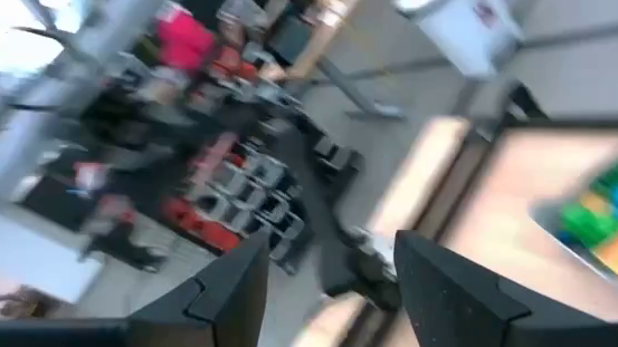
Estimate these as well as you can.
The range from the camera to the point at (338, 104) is 336 centimeters.
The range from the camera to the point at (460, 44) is 201 centimeters.
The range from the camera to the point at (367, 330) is 61 centimeters.
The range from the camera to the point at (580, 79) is 165 centimeters.
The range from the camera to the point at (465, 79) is 226 centimeters.
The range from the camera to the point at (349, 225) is 221 centimeters.
